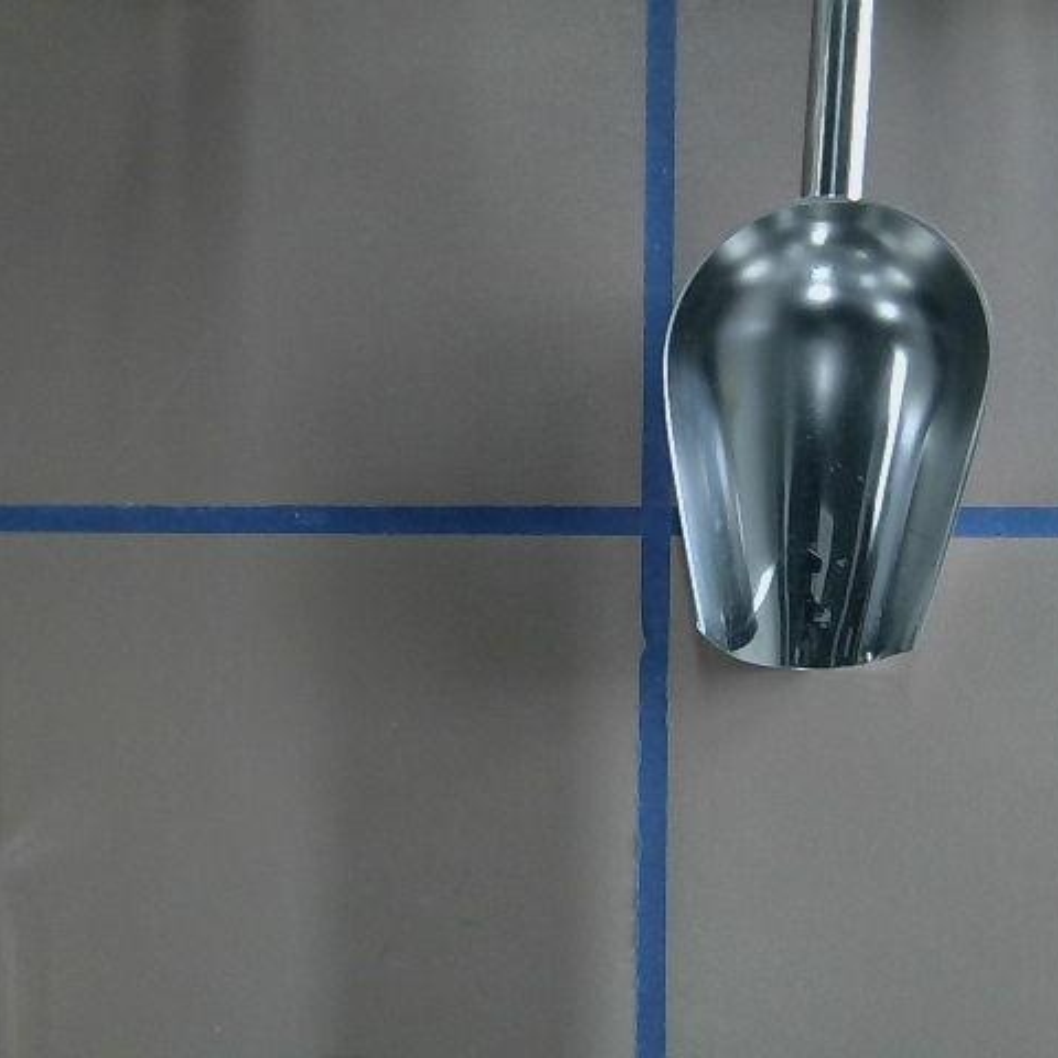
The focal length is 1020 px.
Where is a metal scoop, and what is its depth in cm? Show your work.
Pixel: (827, 336)
Opposite edges: (668, 333), (986, 333)
Apparent span = 986 - 668 = 318 px
Actual span ≈ 9.3 cm
Distance = focal length · actual span / apparent span = 1020 · 9.3 / 318 = 29.8 cm
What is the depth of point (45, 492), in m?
0.37
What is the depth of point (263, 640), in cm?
36.2
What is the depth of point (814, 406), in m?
0.31
